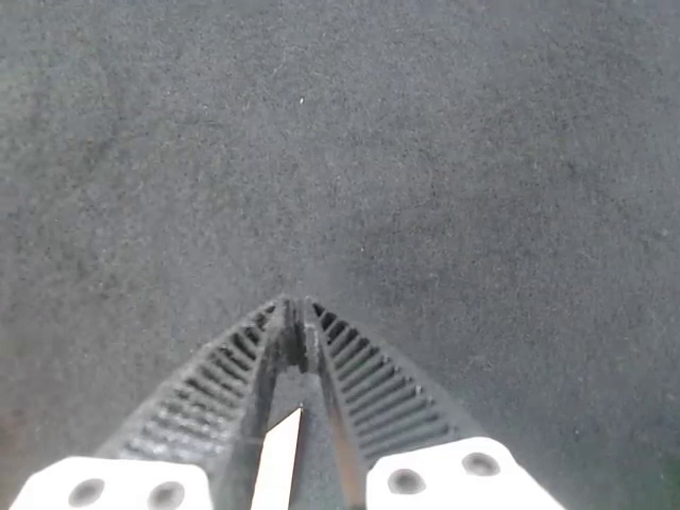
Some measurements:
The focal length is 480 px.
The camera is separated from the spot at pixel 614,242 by 6.5 in.
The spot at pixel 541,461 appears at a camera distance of 6.2 in.
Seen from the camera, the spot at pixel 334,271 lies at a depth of 6.5 in.
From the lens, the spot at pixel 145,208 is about 6.6 in away.
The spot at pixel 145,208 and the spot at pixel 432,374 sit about 4.5 in from each other.
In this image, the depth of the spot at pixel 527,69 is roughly 6.8 in.
